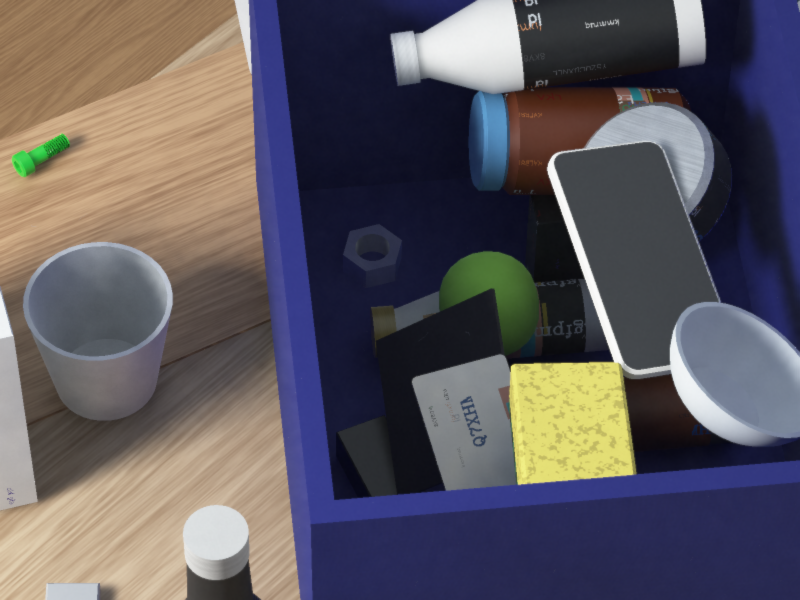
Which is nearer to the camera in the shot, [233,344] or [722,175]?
[722,175]

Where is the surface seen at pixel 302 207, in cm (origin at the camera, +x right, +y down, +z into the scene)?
(-6.0, -5.7, 196.9)

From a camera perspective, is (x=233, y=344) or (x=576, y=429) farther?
(x=233, y=344)

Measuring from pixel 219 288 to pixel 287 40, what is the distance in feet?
0.541

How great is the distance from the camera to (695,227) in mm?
1775

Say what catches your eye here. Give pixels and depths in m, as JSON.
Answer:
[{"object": "nut", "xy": [372, 243], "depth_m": 1.942}, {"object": "cup", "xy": [100, 321], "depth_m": 1.895}]

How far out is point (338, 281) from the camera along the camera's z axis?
1.934m

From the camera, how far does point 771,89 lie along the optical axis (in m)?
1.809

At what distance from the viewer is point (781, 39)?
5.804 feet

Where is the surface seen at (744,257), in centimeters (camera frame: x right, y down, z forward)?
(20.8, -2.6, 193.5)

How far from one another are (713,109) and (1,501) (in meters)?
0.495

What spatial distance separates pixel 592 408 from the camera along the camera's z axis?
1670 millimetres

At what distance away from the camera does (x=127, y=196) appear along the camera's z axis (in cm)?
197.7

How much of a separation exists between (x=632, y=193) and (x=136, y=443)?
334 mm

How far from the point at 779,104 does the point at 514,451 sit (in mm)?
264

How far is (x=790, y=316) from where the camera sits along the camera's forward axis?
180.7cm

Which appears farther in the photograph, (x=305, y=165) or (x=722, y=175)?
(x=305, y=165)

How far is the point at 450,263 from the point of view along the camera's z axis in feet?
6.375
